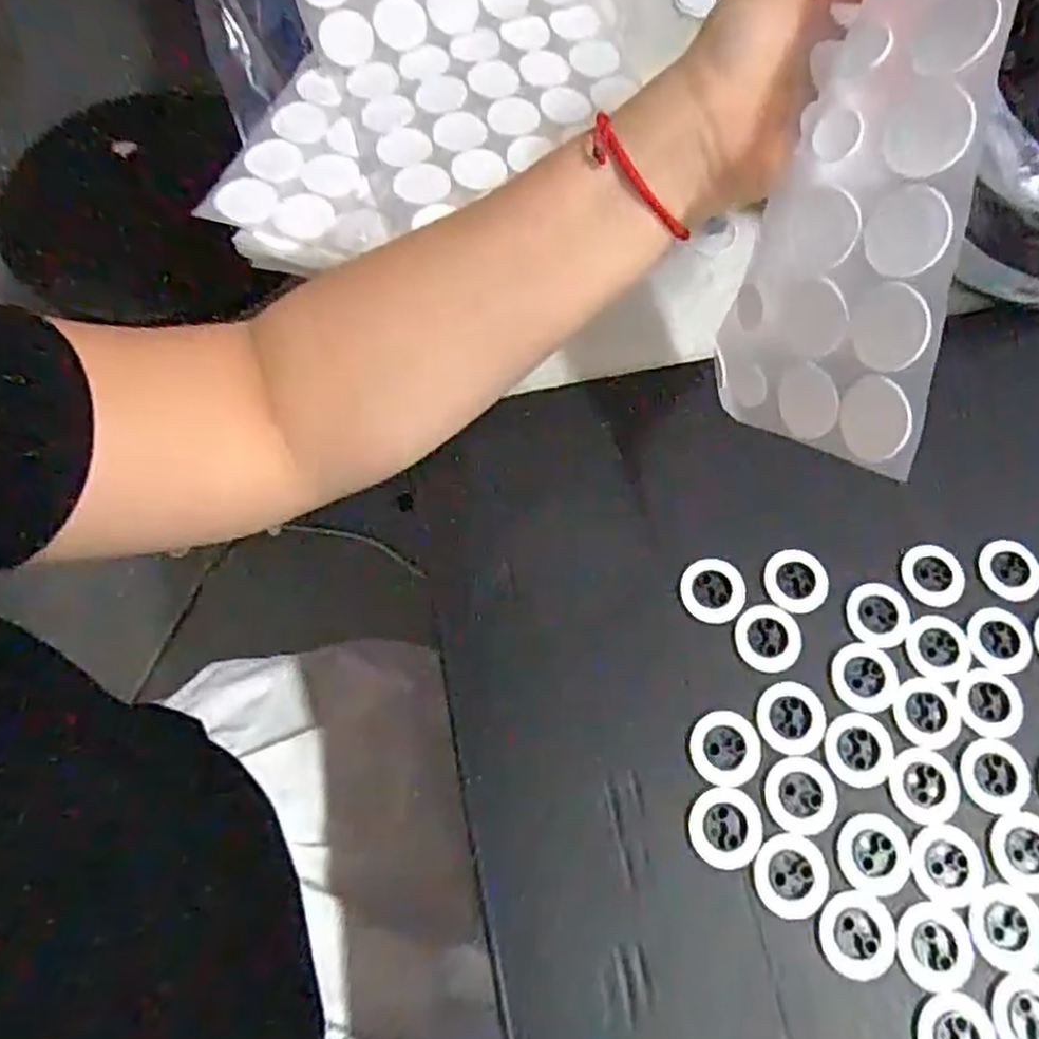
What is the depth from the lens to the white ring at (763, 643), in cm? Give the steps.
Edges: (769, 604), (769, 674)
Real size parallel to the image plane ≈ 3.1 cm
Size in pixels = 674 − 604 = 70 px
Focal length ≈ 800 px
Depth = focal length × real size / size in pixels = 800 × 3.1 / 70 = 35.4 cm
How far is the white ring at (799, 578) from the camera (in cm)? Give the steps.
Edges: (763, 582), (829, 582)
Real size parallel to the image plane ≈ 3.0 cm
Size in pixels = 829 − 763 = 66 px
Depth = focal length × real size / size in pixels = 800 × 3.0 / 66 = 36.4 cm
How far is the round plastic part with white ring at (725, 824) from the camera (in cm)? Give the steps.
Edges: (725, 788), (725, 871)
Real size parallel to the image plane ≈ 3.3 cm
Size in pixels = 871 − 788 = 83 px
Depth = focal length × real size / size in pixels = 800 × 3.3 / 83 = 31.8 cm
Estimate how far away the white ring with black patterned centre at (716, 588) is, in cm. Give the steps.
Edges: (678, 592), (746, 592)
Real size parallel to the image plane ≈ 3.1 cm
Size in pixels = 746 − 678 = 68 px
Depth = focal length × real size / size in pixels = 800 × 3.1 / 68 = 36.5 cm
